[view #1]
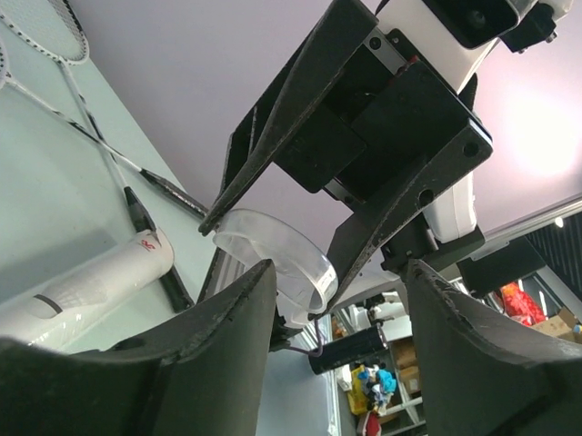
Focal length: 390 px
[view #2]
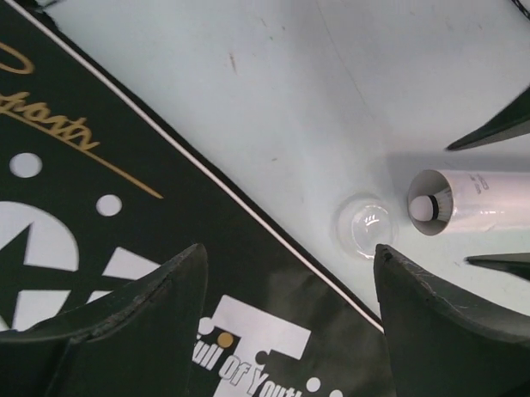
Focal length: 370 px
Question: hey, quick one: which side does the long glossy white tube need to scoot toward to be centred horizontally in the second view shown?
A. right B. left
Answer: B. left

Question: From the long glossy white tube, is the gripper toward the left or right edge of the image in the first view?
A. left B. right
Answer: B. right

